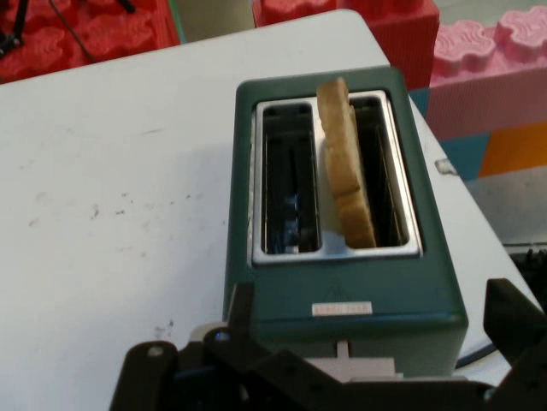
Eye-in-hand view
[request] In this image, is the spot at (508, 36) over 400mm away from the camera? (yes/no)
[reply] Yes.
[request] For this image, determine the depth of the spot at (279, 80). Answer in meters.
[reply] 0.384m.
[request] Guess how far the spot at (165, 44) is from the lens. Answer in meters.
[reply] 0.946m.
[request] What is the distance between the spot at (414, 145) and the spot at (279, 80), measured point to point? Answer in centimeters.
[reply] 11.5cm.
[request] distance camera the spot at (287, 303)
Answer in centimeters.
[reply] 26.6cm.
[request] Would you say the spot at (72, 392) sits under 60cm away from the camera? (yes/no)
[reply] Yes.
